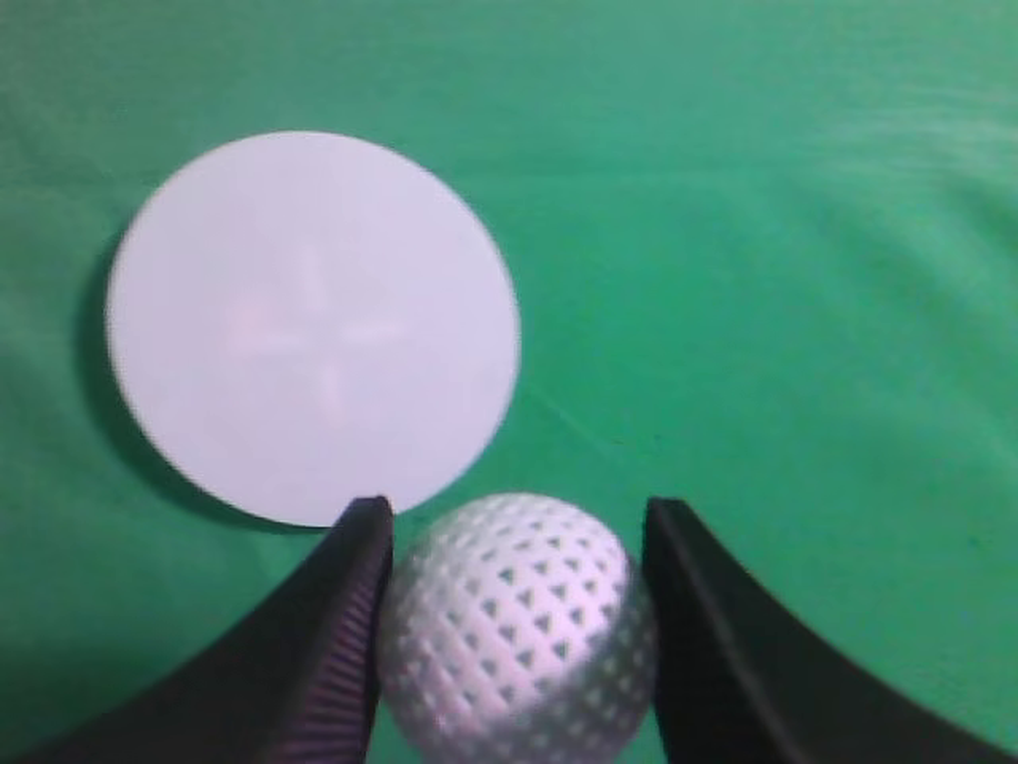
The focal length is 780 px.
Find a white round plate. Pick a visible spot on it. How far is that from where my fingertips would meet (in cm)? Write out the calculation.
Where the fingertips would meet: pixel (523, 562), depth ≈ 12.0 cm
White round plate: pixel (312, 317), depth ≈ 23.9 cm
Ahead = object depth − fingertip depth = 23.9 − 12.0 = 11.9 cm
Right of the fingertips ≈ -6.2 cm
Down from the fingertips ≈ -4.3 cm
Total distance = √(ahead² + right² + down²) = √(11.9² + (-6.2)² + (-4.3)²) = 14.1 cm
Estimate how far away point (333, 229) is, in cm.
23.5
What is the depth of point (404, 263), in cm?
23.7
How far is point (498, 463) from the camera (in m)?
0.249
